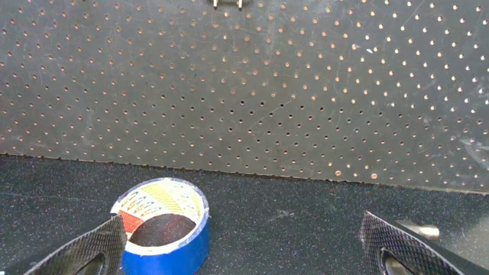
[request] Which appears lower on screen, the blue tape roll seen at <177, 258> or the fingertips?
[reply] The blue tape roll seen at <177, 258> is lower in the 2D image.
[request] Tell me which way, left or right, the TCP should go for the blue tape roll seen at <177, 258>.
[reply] left
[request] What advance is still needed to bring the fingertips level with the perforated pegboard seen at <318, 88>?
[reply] 0.23 m forward.
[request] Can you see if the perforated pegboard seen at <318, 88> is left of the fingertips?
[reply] no
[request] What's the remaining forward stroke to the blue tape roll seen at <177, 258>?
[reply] The blue tape roll seen at <177, 258>: 0.06 m.
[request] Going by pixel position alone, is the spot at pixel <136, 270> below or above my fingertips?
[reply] In the picture, the spot at pixel <136, 270> is below the fingertips.
